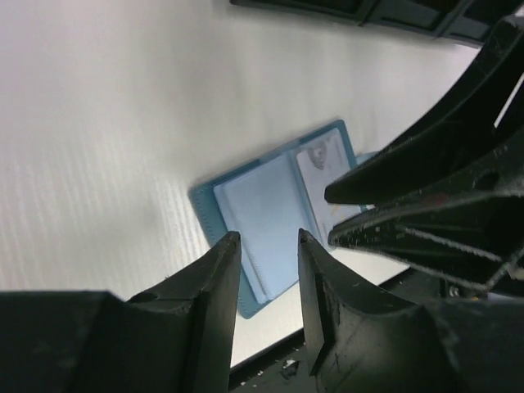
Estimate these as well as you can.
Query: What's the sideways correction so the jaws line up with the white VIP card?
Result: Right by 1.8 inches
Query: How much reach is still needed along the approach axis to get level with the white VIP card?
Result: 4.5 inches
